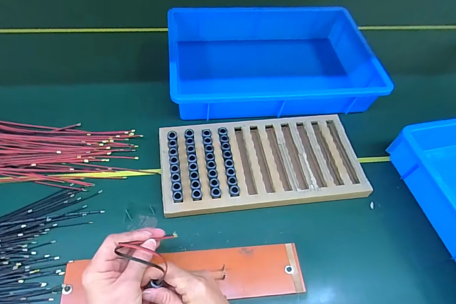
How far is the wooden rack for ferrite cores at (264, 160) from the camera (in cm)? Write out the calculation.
Opposite edges: (161, 173), (355, 153)
True size ≈ 36.0 cm
Size in the image = sqrt((355 - 161)^2 + (173 - 153)^2) = 195 px
Focal length ≈ 270 px
Distance from the camera = focal length * true size / size in the image = 270 * 36.0 / 195 = 49.8 cm
